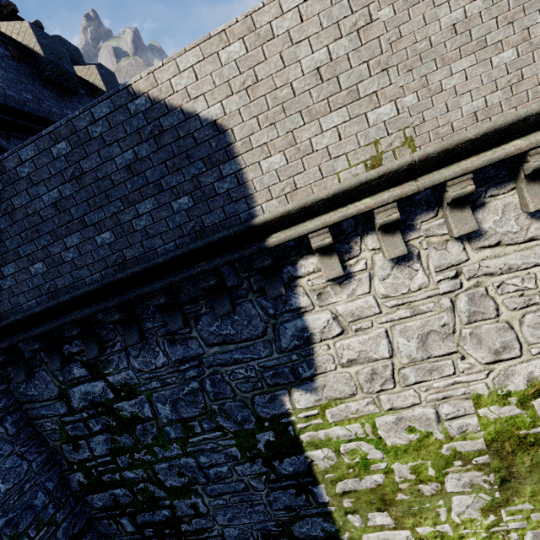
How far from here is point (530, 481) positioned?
16.1 ft

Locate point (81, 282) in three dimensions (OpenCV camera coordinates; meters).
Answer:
(-3.30, 0.21, 4.73)

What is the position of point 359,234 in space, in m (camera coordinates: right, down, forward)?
(1.45, -0.57, 4.36)

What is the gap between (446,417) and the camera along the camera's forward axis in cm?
486

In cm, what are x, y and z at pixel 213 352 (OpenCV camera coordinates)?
(-109, 160, 524)

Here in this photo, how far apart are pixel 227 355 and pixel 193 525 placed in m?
4.63

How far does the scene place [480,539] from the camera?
5.33 meters

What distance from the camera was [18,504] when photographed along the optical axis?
5699mm

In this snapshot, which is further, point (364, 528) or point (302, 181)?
point (364, 528)

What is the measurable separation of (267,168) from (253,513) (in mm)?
7224

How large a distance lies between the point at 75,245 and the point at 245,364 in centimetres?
367

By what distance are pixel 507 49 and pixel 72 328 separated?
7813 mm

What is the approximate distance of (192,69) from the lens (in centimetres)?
371

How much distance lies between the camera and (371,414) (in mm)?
5059

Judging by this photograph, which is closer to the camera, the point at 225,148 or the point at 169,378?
the point at 225,148

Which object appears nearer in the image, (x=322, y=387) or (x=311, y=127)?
(x=311, y=127)

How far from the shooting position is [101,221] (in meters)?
4.41

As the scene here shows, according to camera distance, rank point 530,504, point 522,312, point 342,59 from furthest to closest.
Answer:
point 530,504 → point 522,312 → point 342,59

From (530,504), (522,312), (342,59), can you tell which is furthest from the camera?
(530,504)

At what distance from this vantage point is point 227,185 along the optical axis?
13.1 feet

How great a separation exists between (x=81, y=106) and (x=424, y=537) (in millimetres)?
17220

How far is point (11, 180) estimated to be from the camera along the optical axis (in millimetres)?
4480

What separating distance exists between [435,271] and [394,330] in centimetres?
118
